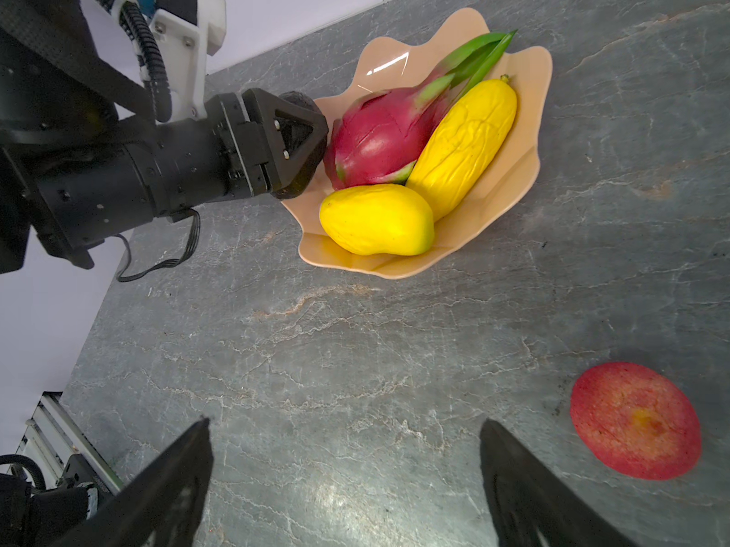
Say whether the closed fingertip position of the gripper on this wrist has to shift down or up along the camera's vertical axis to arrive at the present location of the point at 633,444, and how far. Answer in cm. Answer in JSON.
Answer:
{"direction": "down", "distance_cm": 3.2}

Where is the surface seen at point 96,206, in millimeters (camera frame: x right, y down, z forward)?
(-156, -37, 167)

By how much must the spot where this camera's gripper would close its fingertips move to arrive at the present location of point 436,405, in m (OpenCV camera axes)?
(0.064, 0.051, 0.157)

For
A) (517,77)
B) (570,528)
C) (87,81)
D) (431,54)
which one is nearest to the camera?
(570,528)

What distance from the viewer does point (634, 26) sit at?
0.272 m

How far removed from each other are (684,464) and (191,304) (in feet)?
1.641

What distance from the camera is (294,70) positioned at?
1.673 ft

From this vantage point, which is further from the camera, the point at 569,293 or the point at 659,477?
the point at 569,293

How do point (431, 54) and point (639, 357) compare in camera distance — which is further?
point (431, 54)

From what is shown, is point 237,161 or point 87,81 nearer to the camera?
point 87,81

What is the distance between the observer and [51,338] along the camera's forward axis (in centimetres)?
56.6

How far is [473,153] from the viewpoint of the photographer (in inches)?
9.44

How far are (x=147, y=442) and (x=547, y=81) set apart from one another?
0.565 m

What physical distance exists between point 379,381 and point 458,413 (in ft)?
0.226

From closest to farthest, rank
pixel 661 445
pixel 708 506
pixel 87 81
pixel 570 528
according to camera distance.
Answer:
pixel 570 528 < pixel 87 81 < pixel 661 445 < pixel 708 506

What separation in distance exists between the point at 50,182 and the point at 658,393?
332 millimetres

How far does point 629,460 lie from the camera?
6.59 inches

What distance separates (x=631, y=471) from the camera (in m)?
0.171

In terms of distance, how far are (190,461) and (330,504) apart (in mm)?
230

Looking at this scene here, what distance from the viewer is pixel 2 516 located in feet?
0.962

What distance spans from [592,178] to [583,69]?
4.22 inches

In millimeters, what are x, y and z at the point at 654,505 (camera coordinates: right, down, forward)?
(162, 123, 189)

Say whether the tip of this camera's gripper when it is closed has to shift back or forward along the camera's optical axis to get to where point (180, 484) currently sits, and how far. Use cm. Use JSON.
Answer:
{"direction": "back", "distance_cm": 1.8}

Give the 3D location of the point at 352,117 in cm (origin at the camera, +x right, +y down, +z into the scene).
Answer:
(-1.1, -12.9, 26.5)

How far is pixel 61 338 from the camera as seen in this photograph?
577 millimetres

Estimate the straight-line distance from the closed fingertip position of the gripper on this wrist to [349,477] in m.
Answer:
0.206

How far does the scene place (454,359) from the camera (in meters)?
0.258
